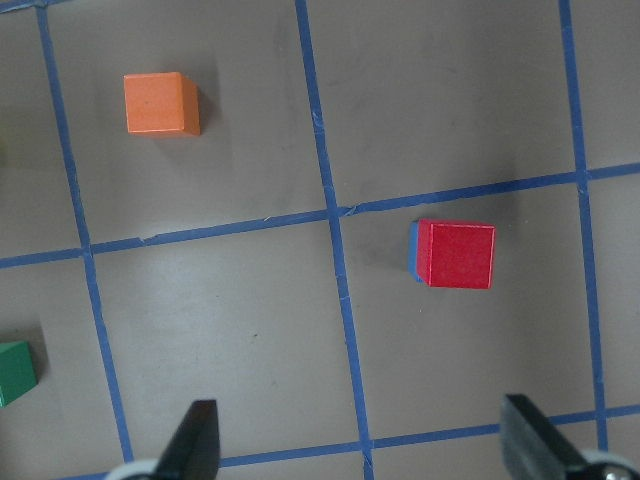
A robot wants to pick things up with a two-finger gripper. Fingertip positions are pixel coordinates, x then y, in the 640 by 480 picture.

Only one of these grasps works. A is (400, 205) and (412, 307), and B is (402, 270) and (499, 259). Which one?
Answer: B

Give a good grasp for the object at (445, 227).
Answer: [[444, 288], [453, 213]]

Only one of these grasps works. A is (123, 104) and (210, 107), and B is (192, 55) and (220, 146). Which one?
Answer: A

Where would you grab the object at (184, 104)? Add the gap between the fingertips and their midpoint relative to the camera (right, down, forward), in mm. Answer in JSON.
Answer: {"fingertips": [[157, 61], [175, 154]], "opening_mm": 83, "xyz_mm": [-140, -118, 419]}

